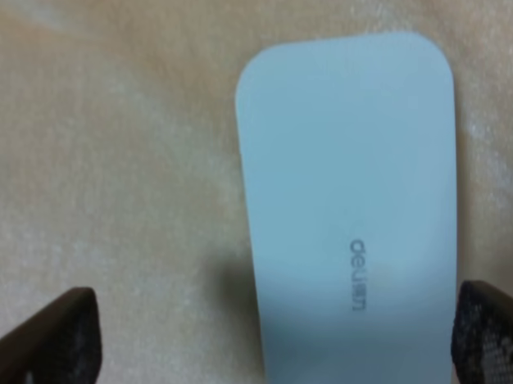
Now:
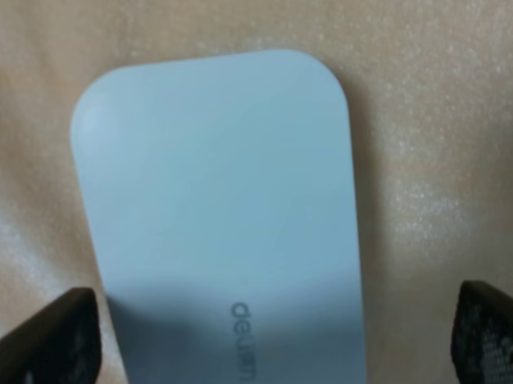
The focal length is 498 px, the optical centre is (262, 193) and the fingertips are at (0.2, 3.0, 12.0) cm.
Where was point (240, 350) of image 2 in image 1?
[354, 282]
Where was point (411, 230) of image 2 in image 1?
[486, 200]
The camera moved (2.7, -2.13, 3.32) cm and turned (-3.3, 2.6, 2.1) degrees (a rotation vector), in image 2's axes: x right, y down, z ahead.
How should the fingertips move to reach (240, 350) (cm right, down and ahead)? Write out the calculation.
In image 1: (354, 282)
Lens distortion: small
Corrected for the turn = (354, 282) rotated by (3.3, -2.6, -2.1) degrees = (333, 249)
Disparity in y = 249 - 350 = -101 px
Pixels from centre = 249 - 193 = 56 px
Depth = (focal length * move down - pixels from centre * move ahead) / disparity = (498 * (-2.13) - 56 * 3.32) / (-101) = (-1060.74 - 185.92) / (-101) = -1246.66 / (-101) = 12.3 cm
Right of the camera = (x - centre x) * depth / focal length = (240 - 262) * 12.3 / 498 = -0.5 cm
Down from the camera = (y - centre y) * depth / focal length = (350 - 193) * 12.3 / 498 = 3.9 cm
Offset = (right, down, depth) - fingertips = (-0.5, 3.9, 12.3) - (0.2, 3.0, 12.0) = (-0.7, 0.9, 0.3) cm
Would closing now pinch that exact spot? yes
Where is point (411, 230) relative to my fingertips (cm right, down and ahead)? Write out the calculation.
In image 1: (486, 200)
Lens distortion: small
Corrected for the turn = (486, 200) rotated by (3.3, -2.6, -2.1) degrees = (459, 164)
Disparity in y = 164 - 230 = -66 px
Pixels from centre = 164 - 193 = -29 px
Depth = (focal length * move down - pixels from centre * move ahead) / disparity = (498 * (-2.13) - (-29) * 3.32) / (-66) = (-1060.74 - (-96.28)) / (-66) = -964.46 / (-66) = 14.6 cm
Right of the camera = (x - centre x) * depth / focal length = (411 - 262) * 14.6 / 498 = 4.4 cm
Down from the camera = (y - centre y) * depth / focal length = (230 - 193) * 14.6 / 498 = 1.1 cm
Offset = (right, down, depth) - fingertips = (4.4, 1.1, 14.6) - (0.2, 3.0, 12.0) = (4.2, -1.9, 2.6) cm
Would closing now pinch that exact spot? no
